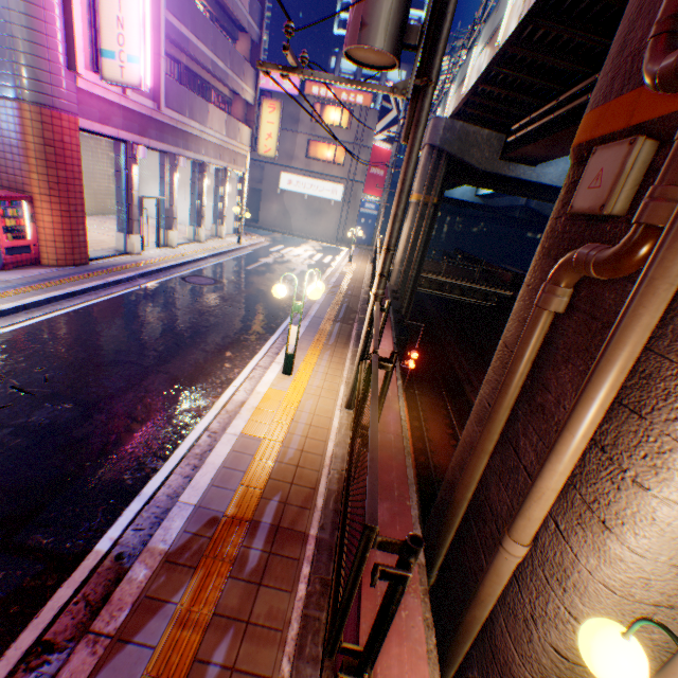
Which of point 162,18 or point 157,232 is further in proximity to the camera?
point 157,232

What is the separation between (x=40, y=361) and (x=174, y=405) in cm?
290

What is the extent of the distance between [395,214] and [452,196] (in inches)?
1751

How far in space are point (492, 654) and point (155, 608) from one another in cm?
321

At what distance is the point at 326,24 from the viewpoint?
5047cm

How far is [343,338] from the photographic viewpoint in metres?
10.2

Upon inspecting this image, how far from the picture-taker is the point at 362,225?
34344 millimetres

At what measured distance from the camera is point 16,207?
387 inches

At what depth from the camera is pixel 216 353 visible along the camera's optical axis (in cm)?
823

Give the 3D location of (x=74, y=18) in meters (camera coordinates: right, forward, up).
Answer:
(-7.16, 9.18, 8.68)

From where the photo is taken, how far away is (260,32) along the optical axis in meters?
20.4

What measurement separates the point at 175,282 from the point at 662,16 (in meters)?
13.3

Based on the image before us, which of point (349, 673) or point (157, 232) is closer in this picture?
point (349, 673)

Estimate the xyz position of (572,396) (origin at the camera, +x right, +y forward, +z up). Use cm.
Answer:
(203, 295, -50)

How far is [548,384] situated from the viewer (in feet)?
10.9

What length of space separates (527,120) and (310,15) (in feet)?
173

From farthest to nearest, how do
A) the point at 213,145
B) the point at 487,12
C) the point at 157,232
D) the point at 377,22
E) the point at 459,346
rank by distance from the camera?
the point at 459,346, the point at 157,232, the point at 213,145, the point at 487,12, the point at 377,22

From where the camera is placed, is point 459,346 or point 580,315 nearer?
point 580,315

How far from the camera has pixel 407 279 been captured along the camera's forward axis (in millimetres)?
23422

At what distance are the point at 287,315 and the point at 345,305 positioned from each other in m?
2.75

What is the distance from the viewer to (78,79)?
9.93 meters

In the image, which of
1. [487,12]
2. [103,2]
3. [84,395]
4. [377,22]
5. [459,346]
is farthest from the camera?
[459,346]

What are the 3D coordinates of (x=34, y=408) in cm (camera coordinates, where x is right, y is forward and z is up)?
(-484, 539, -110)
